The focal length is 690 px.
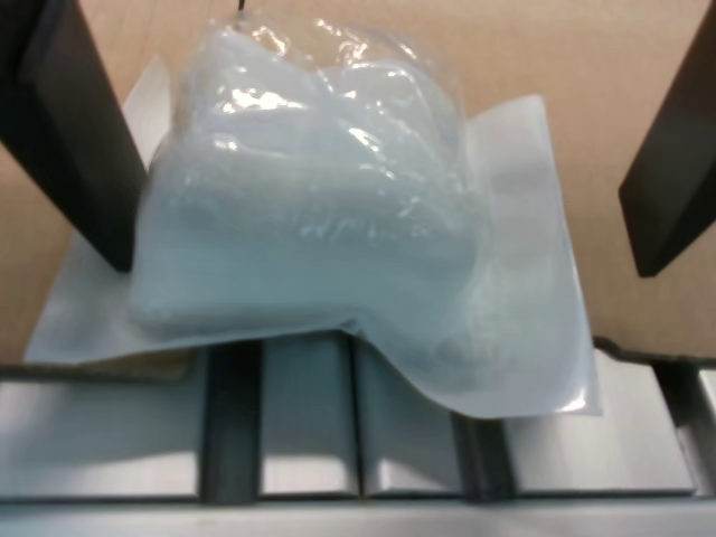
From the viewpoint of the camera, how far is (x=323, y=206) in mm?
97

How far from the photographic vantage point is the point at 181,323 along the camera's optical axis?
4.08 inches

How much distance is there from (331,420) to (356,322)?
1.7 cm

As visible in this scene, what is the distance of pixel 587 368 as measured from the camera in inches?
4.44

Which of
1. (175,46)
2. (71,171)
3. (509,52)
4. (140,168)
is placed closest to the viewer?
(71,171)

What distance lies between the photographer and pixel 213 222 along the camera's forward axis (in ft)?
0.317

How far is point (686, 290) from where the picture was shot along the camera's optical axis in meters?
0.137

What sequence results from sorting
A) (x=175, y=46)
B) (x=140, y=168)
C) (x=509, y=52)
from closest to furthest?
1. (x=140, y=168)
2. (x=175, y=46)
3. (x=509, y=52)

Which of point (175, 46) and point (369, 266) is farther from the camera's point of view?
point (175, 46)

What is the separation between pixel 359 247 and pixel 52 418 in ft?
0.170

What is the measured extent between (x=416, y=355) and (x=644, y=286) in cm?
5.6

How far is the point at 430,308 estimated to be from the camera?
10.6 centimetres

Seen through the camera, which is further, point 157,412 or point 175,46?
point 175,46

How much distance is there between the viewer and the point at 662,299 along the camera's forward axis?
0.135 m

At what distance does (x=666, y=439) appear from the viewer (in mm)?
117

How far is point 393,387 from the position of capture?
0.375ft

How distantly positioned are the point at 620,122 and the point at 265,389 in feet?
0.365

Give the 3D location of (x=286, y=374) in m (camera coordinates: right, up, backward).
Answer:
(-0.012, -0.018, -0.114)

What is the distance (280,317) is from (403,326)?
0.062 feet

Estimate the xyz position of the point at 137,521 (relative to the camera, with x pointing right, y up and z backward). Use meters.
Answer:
(-0.031, -0.035, -0.095)

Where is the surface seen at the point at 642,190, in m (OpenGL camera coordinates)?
(0.046, 0.013, -0.115)
